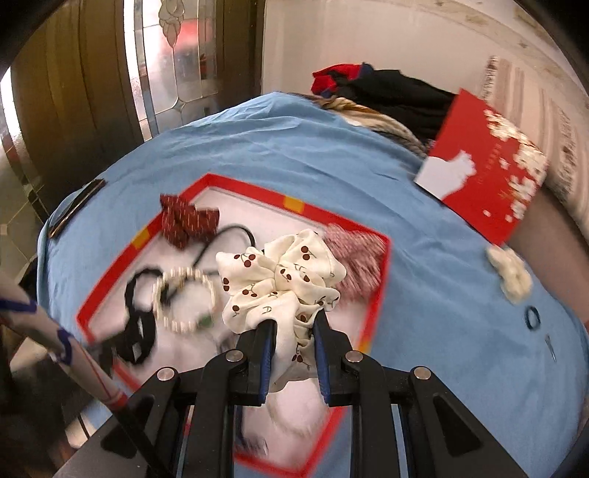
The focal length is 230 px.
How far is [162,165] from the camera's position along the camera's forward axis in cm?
34.0

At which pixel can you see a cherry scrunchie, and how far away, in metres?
[283,279], 0.110 metres

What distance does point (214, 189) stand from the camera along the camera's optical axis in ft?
0.994

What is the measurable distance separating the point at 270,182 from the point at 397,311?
0.251 meters

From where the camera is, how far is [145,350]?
134mm

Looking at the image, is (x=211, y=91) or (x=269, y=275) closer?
(x=269, y=275)

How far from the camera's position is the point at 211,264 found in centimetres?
23.2

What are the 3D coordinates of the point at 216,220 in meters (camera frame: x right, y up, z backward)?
(-0.080, 0.035, -0.232)

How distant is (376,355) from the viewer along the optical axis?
0.645ft

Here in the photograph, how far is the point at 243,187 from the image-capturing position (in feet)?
0.937

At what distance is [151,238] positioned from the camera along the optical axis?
237 millimetres

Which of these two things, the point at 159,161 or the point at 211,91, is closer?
the point at 159,161

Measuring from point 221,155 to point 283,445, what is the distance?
0.424 meters

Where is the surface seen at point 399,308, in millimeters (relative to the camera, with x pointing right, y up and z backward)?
(122, -61, -228)

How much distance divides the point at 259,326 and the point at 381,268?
6.59 inches

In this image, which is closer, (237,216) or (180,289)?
(180,289)

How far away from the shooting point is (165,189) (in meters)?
0.304

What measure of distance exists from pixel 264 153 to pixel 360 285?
29.8 cm
